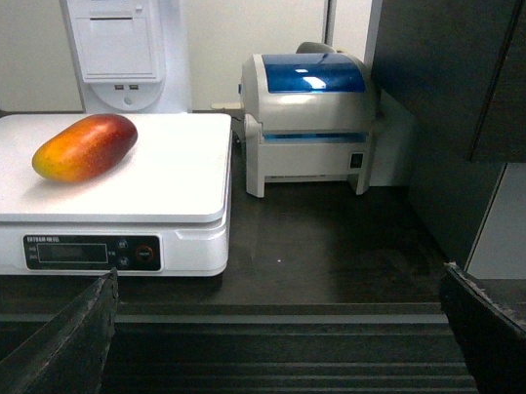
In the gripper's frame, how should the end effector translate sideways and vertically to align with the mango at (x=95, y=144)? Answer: The gripper should go 158mm to the left and 86mm down.
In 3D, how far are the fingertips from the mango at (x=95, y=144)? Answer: Something like 342mm.
